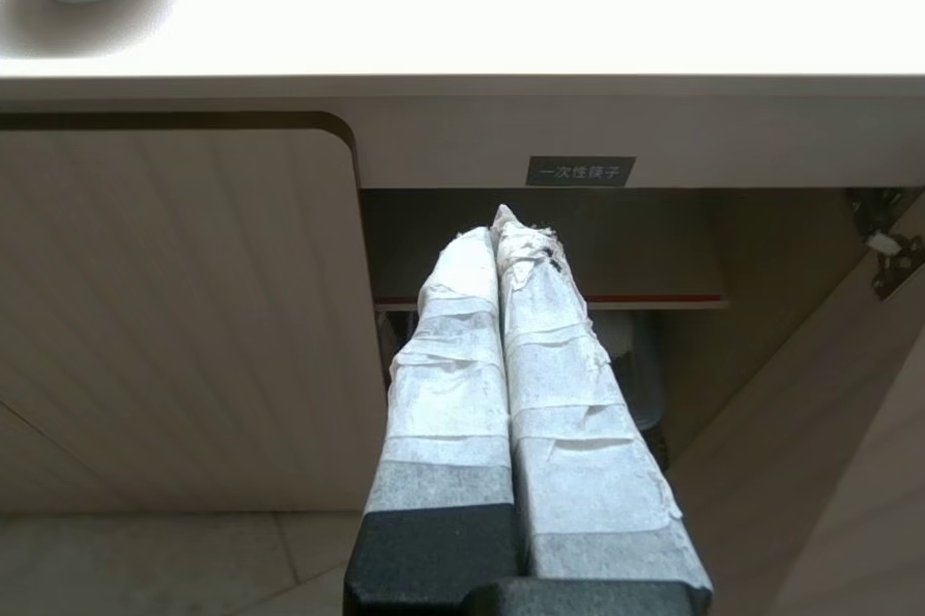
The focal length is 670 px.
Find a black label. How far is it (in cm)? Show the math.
Position in the image: (580, 170)
Endpoints: (527, 172), (631, 172)
Span in the image = 631 - 527 = 104 px
True span: about 6.8 cm
Distance = focal length * true span / span in the image = 670 * 6.8 / 104 = 43.8 cm
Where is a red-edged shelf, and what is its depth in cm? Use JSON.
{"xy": [656, 299], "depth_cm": 79.0}
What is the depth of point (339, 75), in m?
0.353
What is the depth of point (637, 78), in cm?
35.7
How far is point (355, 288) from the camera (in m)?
0.522
